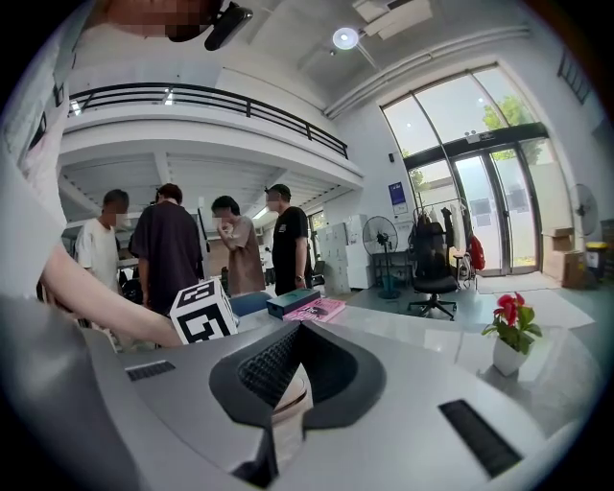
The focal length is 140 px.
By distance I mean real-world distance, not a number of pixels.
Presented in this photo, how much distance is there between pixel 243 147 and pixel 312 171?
4.210 ft

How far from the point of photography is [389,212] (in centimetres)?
294.2

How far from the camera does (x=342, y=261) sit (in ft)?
11.34

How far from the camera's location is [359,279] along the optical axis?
3.09 m

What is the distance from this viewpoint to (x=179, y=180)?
2020 millimetres

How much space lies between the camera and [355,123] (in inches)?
121.96

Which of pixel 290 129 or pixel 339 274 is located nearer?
pixel 290 129

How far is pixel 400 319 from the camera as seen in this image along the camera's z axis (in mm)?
450

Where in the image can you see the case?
(289, 402)

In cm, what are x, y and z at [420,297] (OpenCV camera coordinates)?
(190.1, 81.8, 192.7)

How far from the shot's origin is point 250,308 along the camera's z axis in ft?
2.48

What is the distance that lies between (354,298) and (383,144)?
11.675 ft

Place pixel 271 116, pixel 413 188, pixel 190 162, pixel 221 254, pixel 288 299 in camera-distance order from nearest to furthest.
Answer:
pixel 288 299, pixel 190 162, pixel 271 116, pixel 413 188, pixel 221 254

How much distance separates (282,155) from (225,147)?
0.81m

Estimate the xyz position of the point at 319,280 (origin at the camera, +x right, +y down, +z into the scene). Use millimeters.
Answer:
(410, 868, 3762)

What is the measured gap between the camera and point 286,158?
6.431 feet

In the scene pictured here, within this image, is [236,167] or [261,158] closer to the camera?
[261,158]

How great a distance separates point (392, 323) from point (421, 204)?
261.0cm
